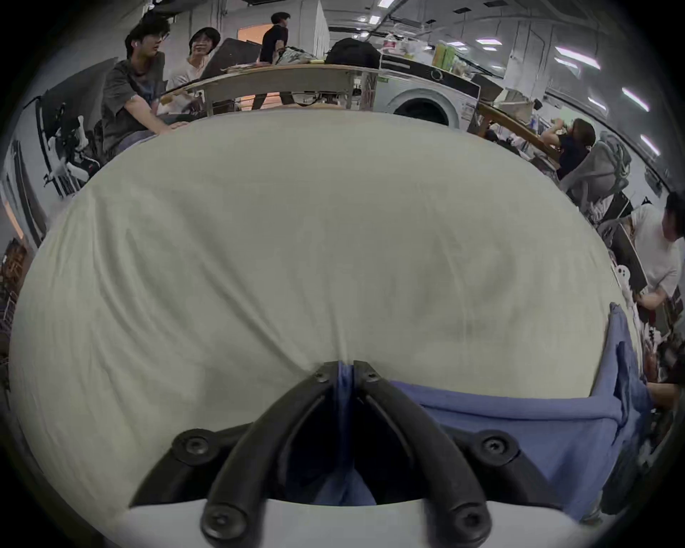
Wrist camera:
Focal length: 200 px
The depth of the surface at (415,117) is 0.86 metres.
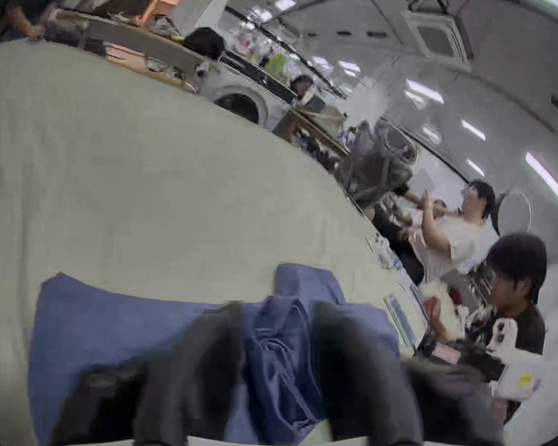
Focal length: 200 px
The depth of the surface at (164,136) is 0.38 metres.
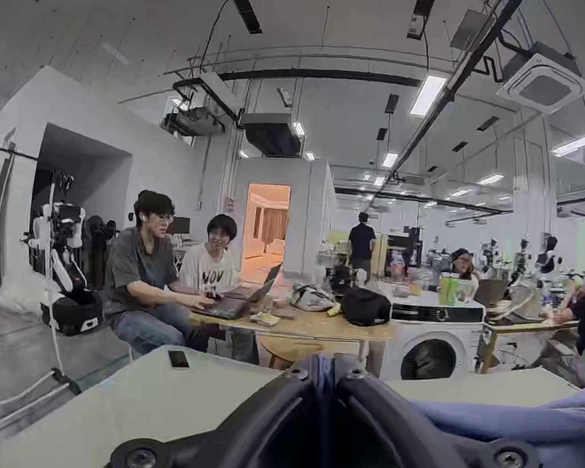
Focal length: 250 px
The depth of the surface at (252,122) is 4.92 metres.
